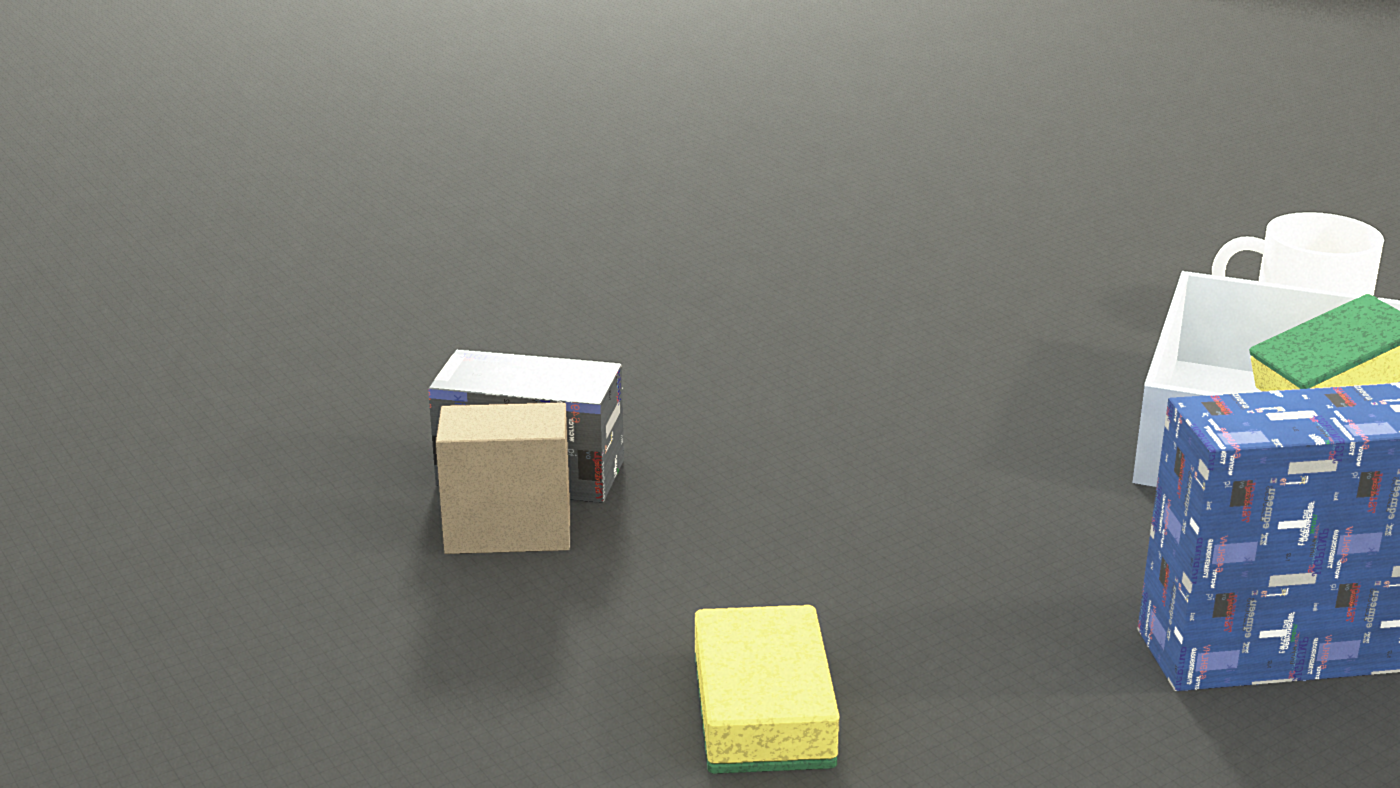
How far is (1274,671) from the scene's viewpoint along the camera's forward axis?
3.399ft

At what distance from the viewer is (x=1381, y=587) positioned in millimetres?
1018

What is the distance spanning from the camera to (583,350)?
142.5 cm

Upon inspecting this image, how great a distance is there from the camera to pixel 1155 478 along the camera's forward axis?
1235 millimetres

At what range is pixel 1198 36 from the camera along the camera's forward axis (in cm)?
218.2

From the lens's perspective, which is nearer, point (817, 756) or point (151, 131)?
point (817, 756)

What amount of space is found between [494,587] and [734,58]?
3.654ft

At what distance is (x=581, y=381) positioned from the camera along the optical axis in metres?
1.21

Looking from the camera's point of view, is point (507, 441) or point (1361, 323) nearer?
point (507, 441)

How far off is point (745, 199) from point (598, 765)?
0.83 m

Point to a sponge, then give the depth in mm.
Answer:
(1333,349), 1225 mm

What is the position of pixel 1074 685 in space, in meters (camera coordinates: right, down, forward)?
(0.214, 0.167, 1.039)

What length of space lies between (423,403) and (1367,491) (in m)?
0.67

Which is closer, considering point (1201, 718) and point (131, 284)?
point (1201, 718)

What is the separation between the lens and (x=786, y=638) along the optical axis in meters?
1.02

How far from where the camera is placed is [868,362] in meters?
1.41

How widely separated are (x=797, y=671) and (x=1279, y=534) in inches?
10.76

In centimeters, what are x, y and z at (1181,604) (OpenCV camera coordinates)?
(26.9, 11.7, 101.5)
